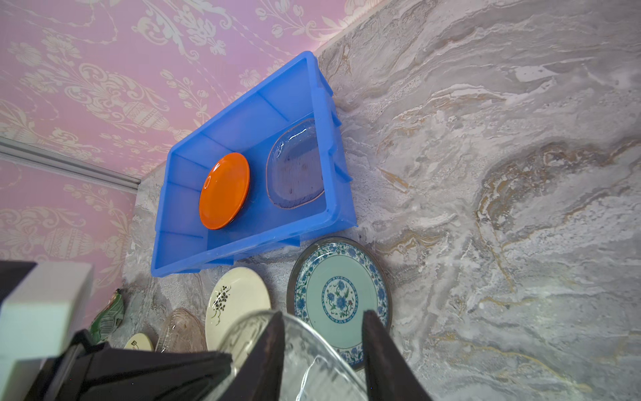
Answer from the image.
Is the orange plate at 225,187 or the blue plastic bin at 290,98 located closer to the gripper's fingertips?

the blue plastic bin

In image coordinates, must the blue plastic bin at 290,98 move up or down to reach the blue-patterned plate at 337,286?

down

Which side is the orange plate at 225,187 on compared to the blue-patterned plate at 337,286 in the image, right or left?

left

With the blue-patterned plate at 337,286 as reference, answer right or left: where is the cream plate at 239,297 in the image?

left

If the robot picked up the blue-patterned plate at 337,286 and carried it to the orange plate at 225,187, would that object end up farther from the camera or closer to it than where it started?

farther

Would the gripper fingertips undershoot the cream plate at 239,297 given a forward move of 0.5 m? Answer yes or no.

no

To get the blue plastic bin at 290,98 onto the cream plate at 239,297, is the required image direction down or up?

down

